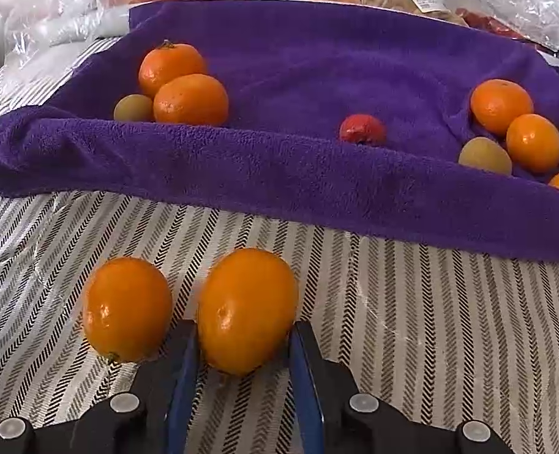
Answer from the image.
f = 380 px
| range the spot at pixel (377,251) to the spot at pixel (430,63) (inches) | 7 |
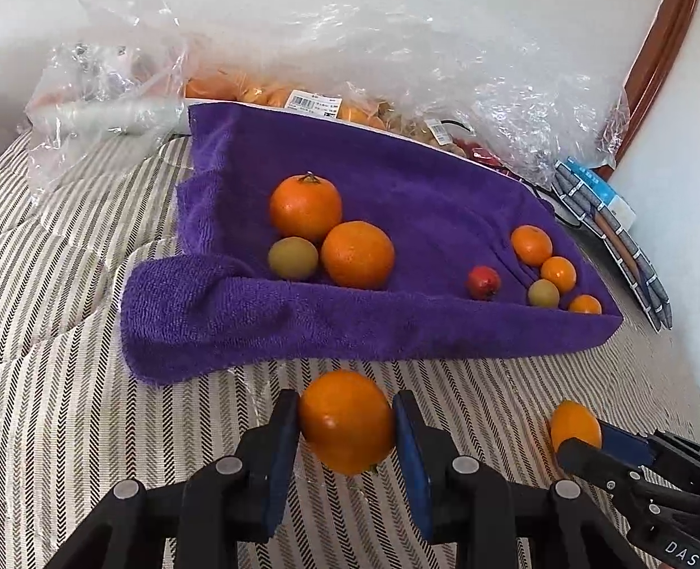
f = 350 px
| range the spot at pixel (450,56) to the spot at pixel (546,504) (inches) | 19 |
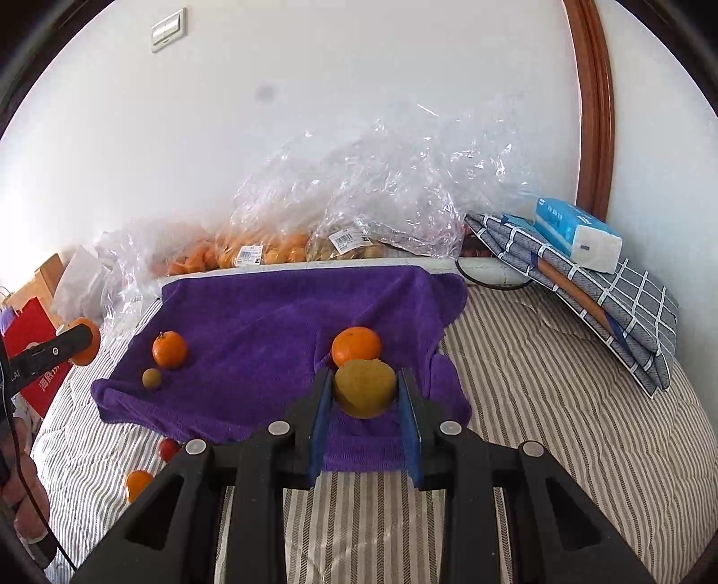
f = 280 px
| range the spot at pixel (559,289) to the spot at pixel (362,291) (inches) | 9 |
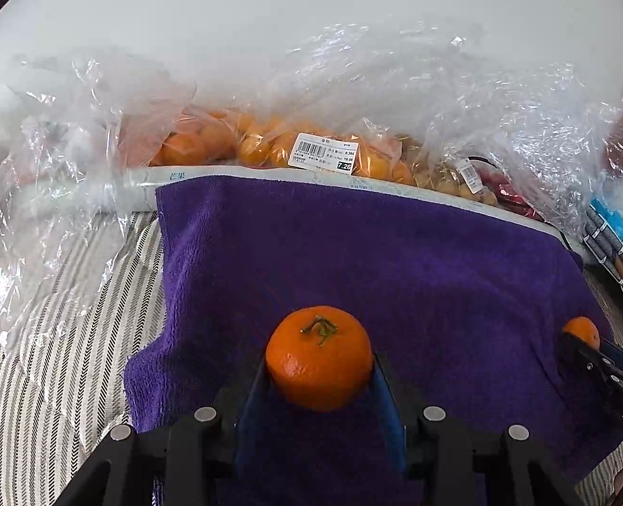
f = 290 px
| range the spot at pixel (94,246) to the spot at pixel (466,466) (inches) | 9 |
